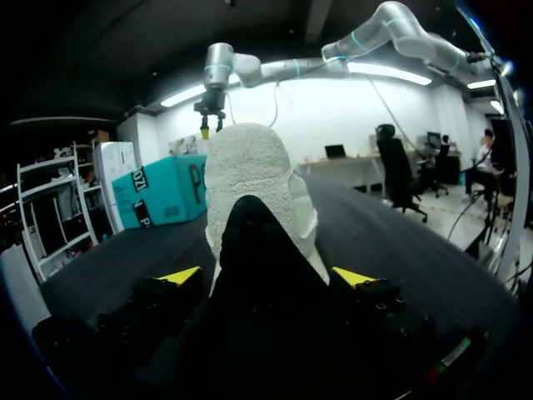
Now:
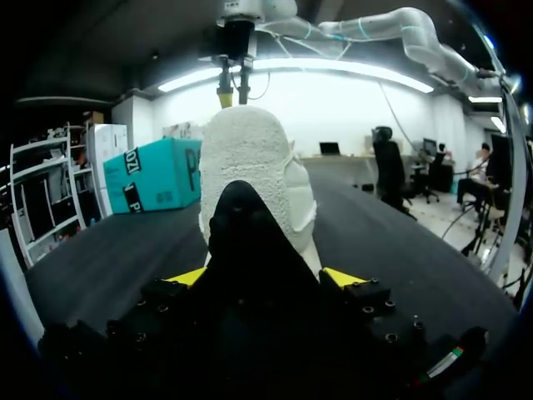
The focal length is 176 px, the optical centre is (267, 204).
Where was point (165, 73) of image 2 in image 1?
[166, 89]
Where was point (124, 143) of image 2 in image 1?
[131, 160]
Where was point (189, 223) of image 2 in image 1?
[195, 235]
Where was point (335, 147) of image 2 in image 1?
[340, 150]
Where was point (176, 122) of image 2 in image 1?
[182, 136]
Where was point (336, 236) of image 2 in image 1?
[330, 239]
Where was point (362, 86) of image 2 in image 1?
[361, 85]
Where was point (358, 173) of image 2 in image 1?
[366, 174]
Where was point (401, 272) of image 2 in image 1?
[391, 271]
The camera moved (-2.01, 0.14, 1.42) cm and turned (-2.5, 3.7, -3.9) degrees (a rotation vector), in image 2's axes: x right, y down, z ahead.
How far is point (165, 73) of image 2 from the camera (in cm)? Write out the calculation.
Same point in image 1: (166, 89)
Lens distortion: too large to triangulate
Depth by eye ≈ 223.4 cm
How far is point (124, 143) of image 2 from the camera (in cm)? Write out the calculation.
Same point in image 1: (131, 160)
Lens distortion: too large to triangulate
Depth by eye ≈ 228.8 cm
